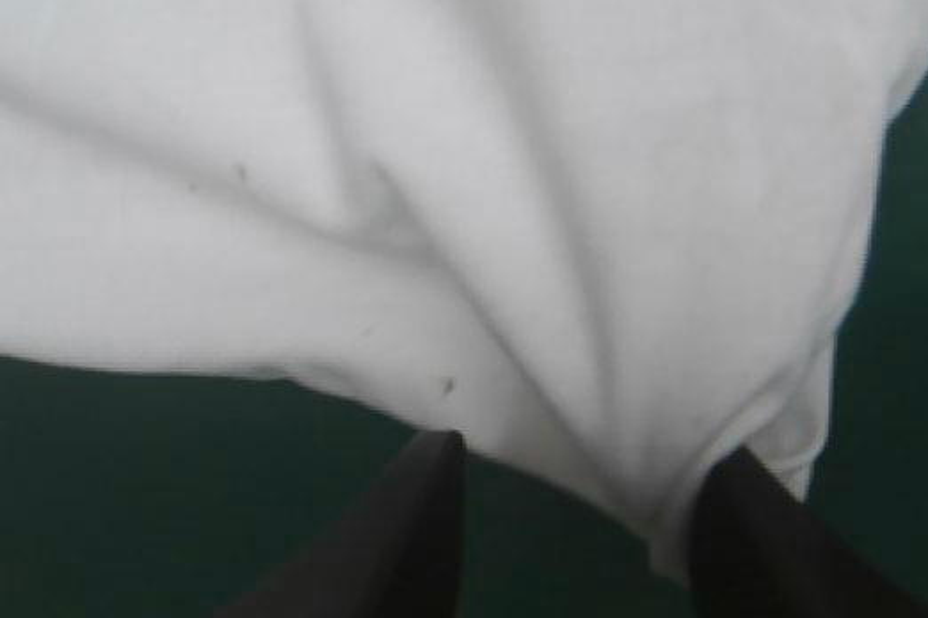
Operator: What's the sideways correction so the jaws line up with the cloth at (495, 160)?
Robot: left by 0.5 inches
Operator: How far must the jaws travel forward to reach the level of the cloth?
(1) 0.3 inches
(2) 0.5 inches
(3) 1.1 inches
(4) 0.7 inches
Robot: 3
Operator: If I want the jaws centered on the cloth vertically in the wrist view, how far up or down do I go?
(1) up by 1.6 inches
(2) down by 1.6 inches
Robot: 1
